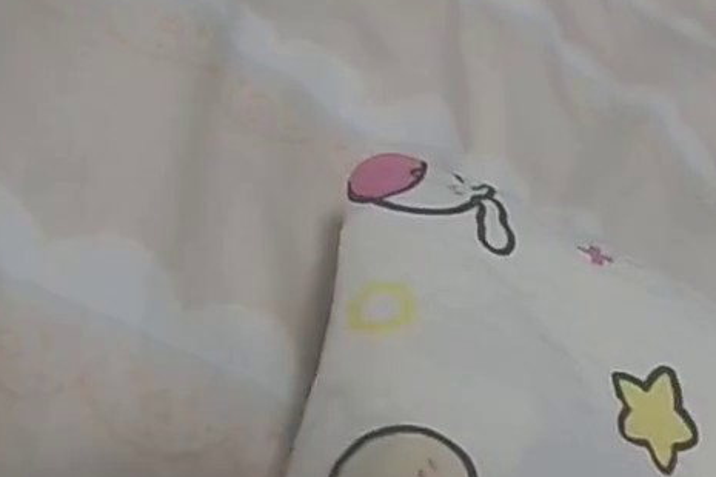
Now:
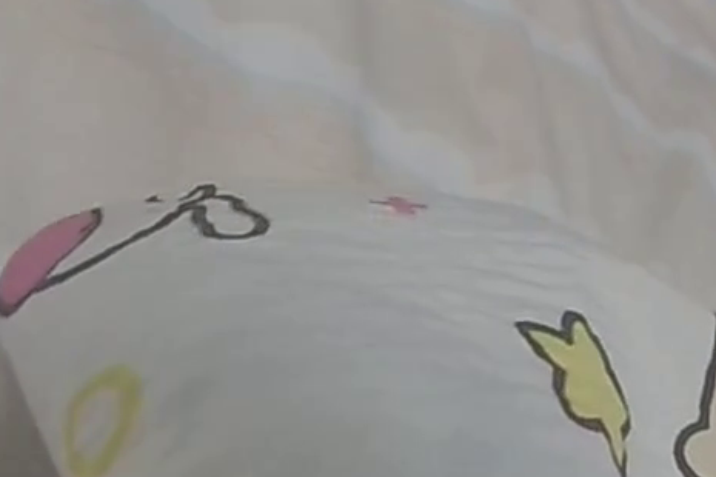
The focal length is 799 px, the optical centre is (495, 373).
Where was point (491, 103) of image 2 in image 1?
[400, 29]
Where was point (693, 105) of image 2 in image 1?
[668, 70]
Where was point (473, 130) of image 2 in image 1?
[371, 49]
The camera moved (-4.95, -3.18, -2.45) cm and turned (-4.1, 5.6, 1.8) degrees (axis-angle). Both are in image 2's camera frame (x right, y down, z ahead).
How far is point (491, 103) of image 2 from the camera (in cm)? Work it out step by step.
Match in image 1: (400, 29)
Lens distortion: too large to triangulate
Depth by eye ~ 22.7 cm
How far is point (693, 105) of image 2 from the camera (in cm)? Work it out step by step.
Match in image 1: (668, 70)
Lens distortion: too large to triangulate
Depth by eye ~ 33.1 cm
